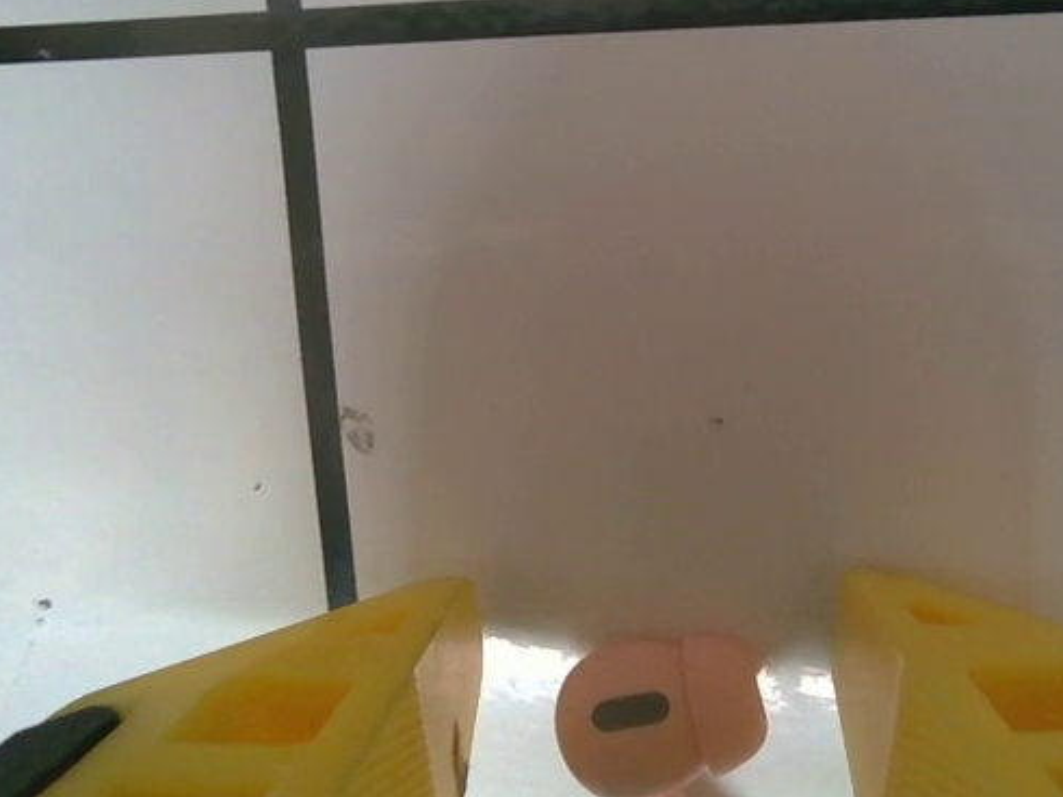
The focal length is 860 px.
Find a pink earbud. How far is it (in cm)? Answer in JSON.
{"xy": [654, 711], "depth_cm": 8.6}
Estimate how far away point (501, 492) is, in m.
0.096
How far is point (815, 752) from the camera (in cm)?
9.6
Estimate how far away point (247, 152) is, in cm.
9.3
